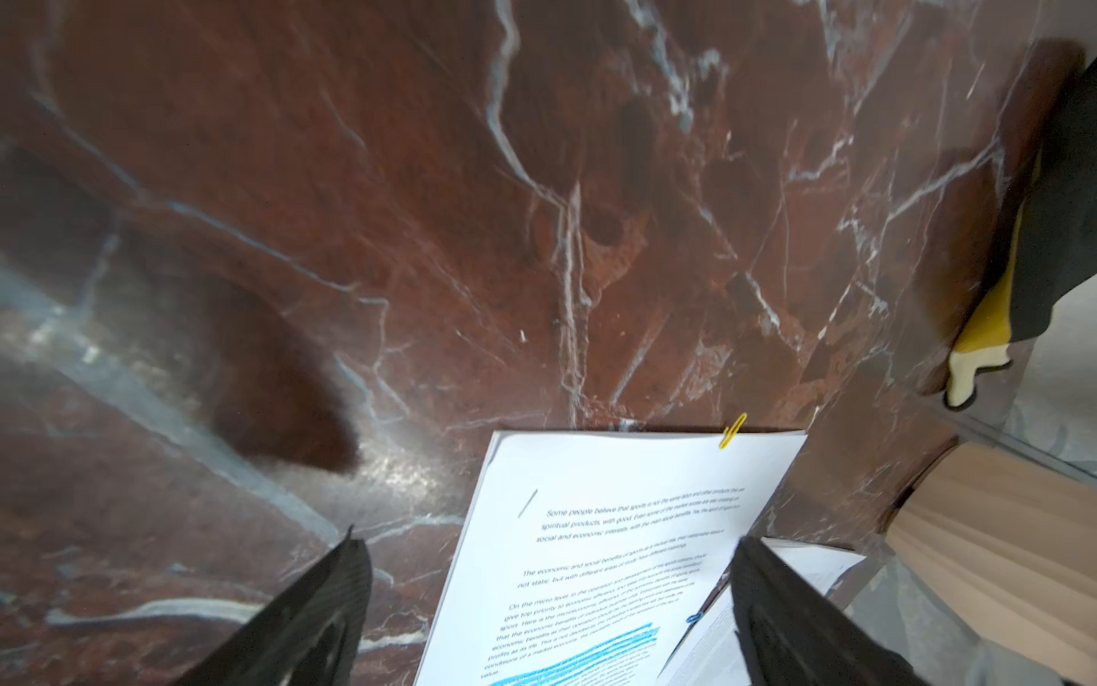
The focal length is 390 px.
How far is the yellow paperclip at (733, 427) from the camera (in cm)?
18.6
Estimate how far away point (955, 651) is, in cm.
58.0
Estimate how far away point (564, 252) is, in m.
0.108
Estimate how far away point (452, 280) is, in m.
0.097
